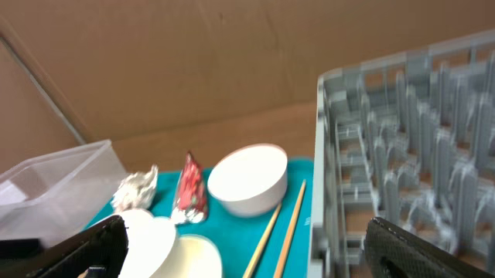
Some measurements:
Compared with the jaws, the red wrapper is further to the left in the image.
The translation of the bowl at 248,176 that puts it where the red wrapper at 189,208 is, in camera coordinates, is 8 centimetres to the left, 4 centimetres down and 3 centimetres back.
